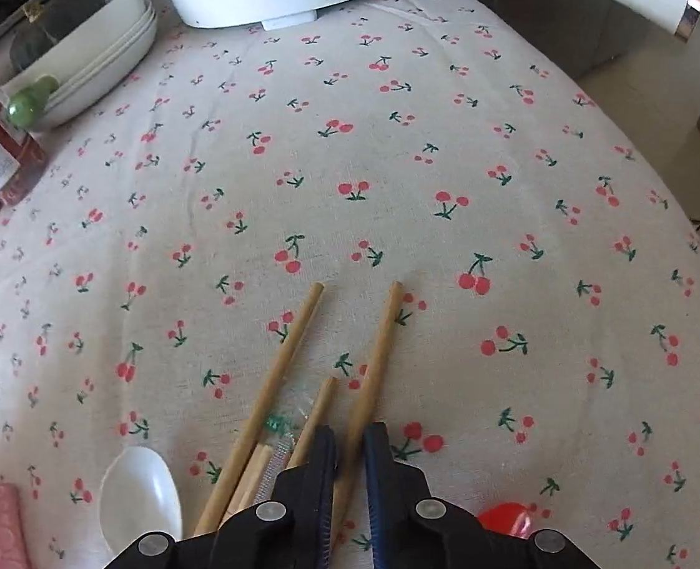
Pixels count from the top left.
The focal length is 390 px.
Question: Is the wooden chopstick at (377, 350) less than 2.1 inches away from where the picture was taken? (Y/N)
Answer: N.

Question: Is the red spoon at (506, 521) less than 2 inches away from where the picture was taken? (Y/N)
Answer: N.

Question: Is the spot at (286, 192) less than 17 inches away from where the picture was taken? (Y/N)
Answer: Y.

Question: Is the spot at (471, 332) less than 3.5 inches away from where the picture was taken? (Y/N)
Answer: N.

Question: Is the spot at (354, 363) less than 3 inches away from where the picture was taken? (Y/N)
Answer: N.

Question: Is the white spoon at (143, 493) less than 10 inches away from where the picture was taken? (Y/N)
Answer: Y.

